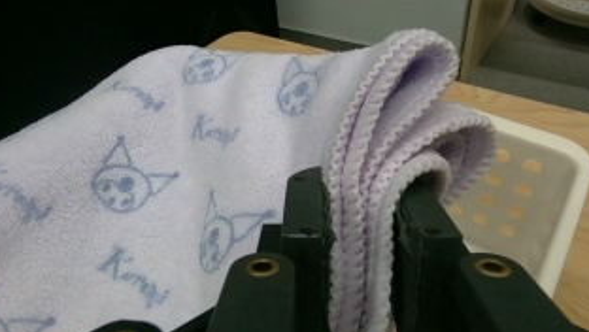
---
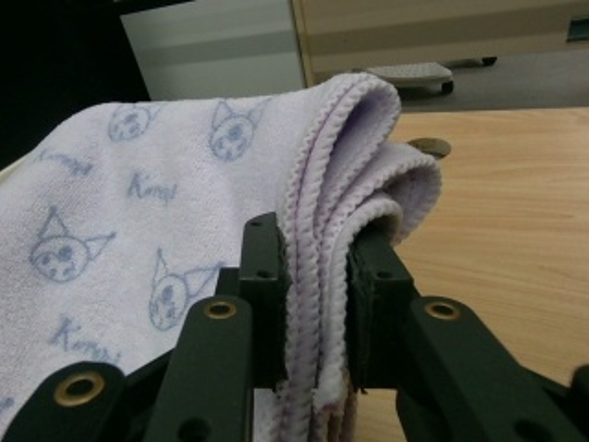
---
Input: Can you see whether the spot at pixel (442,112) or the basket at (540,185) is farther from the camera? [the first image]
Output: The basket at (540,185).
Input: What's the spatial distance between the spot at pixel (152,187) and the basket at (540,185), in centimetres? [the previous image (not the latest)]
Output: 17.1 cm.
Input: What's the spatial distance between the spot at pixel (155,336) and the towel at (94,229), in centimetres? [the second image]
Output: 5.2 cm.
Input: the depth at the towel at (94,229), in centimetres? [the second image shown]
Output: 12.7 cm.
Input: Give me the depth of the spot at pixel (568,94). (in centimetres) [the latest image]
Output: 157.9 cm.
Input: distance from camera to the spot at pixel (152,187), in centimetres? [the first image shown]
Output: 13.3 cm.
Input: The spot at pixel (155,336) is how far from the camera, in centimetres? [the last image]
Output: 9.5 cm.
